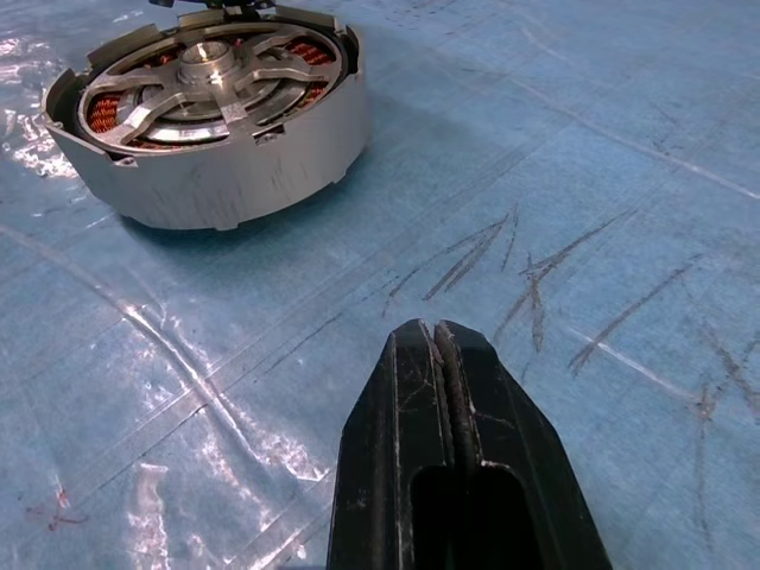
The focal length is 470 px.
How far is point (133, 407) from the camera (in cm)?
11.1
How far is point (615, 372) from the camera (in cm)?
10.4
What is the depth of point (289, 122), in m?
0.119
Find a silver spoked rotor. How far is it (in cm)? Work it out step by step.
Pixel: (209, 86)
Edges: (80, 174), (361, 55)
Size in the image = √((361 − 80)² + (174 − 55)²) = 305 px
Actual size ≈ 9.0 cm
Depth = focal length × actual size / size in the image = 470 × 9.0 / 305 = 13.9 cm
